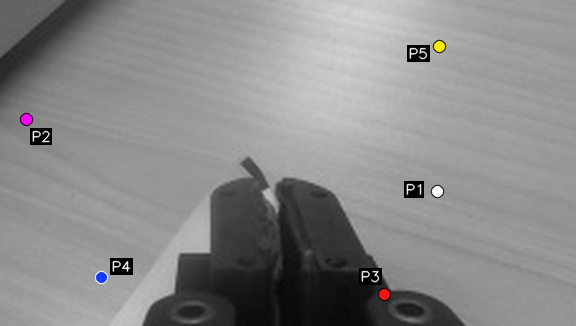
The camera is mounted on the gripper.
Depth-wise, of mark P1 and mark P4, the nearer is mark P4.
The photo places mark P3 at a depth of 3.0 inches.
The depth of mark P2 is 7.4 inches.
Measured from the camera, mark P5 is 9.4 inches away.
